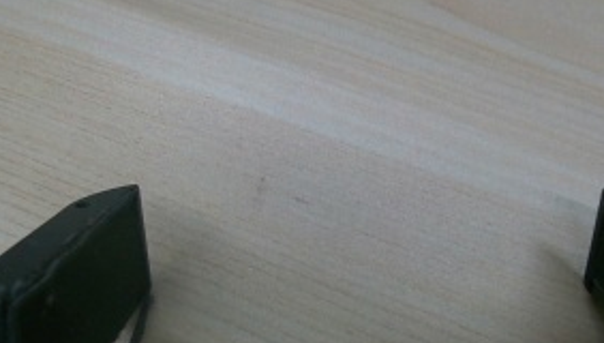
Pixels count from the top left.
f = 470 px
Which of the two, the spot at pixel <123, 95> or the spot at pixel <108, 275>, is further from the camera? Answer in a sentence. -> Between the spot at pixel <123, 95> and the spot at pixel <108, 275>, the object deeper in the scene is the spot at pixel <123, 95>.
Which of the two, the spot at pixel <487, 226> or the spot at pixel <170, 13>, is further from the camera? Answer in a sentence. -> Between the spot at pixel <487, 226> and the spot at pixel <170, 13>, the object deeper in the scene is the spot at pixel <170, 13>.
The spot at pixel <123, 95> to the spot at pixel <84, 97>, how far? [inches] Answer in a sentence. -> A straight line from the spot at pixel <123, 95> to the spot at pixel <84, 97> would be 0.4in long.
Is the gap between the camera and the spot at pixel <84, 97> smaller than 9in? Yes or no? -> yes
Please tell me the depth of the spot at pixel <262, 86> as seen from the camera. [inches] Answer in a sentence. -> The estimated depth of the spot at pixel <262, 86> from the camera is 4.9in.
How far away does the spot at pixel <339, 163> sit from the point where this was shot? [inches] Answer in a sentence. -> The range from the camera to the spot at pixel <339, 163> is 4.4in.
